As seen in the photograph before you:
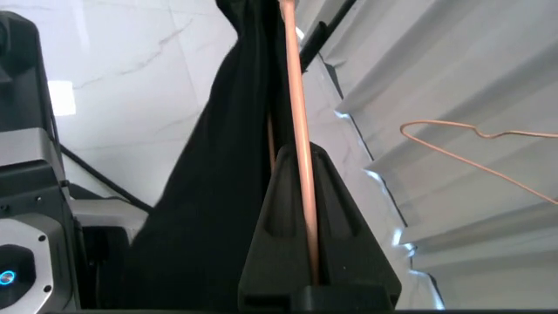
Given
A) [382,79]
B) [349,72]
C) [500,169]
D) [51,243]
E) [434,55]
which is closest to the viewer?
[51,243]

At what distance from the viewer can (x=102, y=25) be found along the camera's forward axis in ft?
4.278

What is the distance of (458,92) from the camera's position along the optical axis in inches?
46.92

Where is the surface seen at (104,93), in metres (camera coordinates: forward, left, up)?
(1.168, 0.721, 0.266)

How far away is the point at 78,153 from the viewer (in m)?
1.028

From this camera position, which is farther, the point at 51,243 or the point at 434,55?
the point at 434,55

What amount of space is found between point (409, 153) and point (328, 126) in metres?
0.455

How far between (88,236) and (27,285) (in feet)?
1.458

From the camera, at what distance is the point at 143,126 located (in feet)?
3.871

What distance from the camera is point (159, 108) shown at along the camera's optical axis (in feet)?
4.089

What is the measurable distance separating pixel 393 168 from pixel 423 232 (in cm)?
36.0

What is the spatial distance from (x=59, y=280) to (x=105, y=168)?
807mm

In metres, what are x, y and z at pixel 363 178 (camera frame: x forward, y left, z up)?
(1.560, -0.473, -0.114)

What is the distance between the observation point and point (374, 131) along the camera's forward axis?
162.0cm

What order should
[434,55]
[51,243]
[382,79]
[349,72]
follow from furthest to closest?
[349,72] → [382,79] → [434,55] → [51,243]

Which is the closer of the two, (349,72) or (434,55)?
(434,55)

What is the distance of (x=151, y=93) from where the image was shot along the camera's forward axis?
1.261 meters

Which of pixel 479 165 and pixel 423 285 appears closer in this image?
pixel 479 165

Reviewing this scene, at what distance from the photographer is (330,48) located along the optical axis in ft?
5.905

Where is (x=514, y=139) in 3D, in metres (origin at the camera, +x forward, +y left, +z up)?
(1.045, -0.889, 0.066)

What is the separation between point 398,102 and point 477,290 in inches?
36.95

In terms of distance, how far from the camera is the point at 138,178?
1.078 metres

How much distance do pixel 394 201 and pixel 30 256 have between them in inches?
61.10
